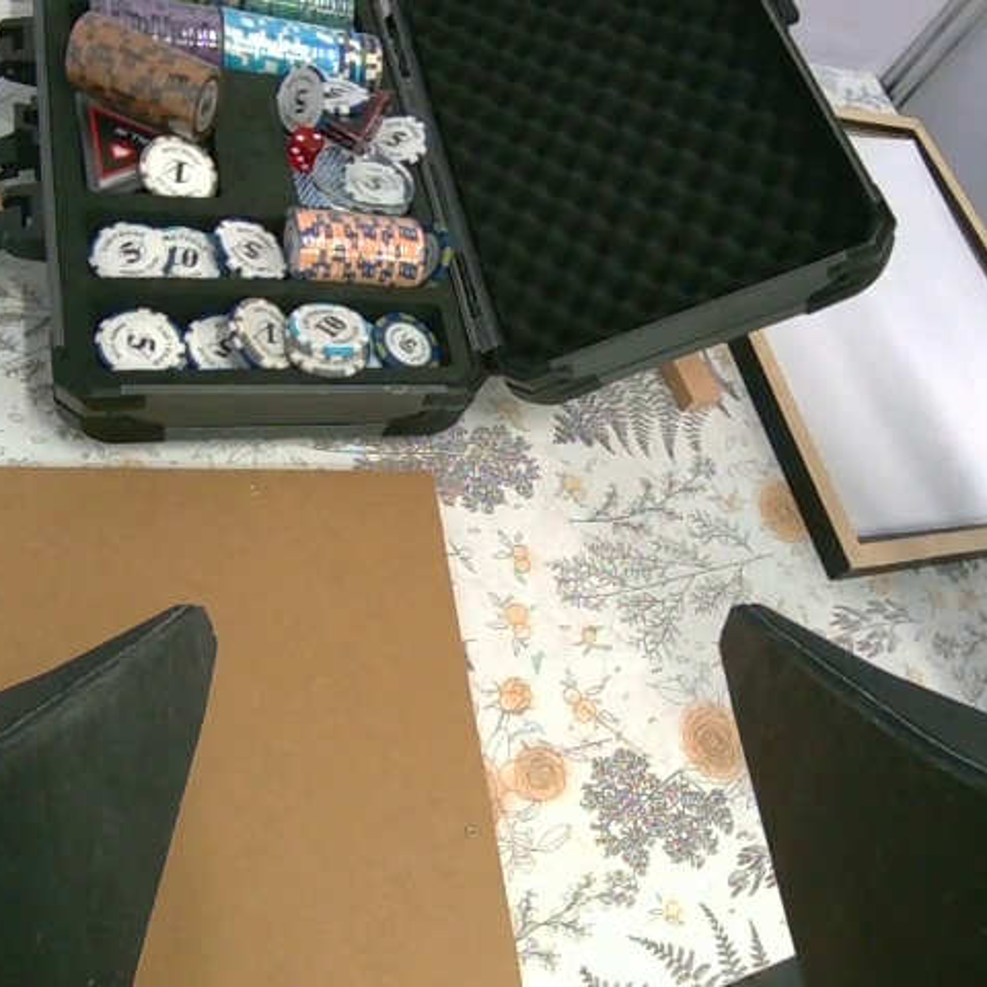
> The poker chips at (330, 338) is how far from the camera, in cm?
That's 43.3 centimetres.
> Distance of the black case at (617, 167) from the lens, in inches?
It's 19.4 inches away.
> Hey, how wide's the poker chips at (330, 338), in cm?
Probably around 3.8 centimetres.
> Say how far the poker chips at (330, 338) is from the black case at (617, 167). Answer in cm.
That's roughly 19.3 centimetres.
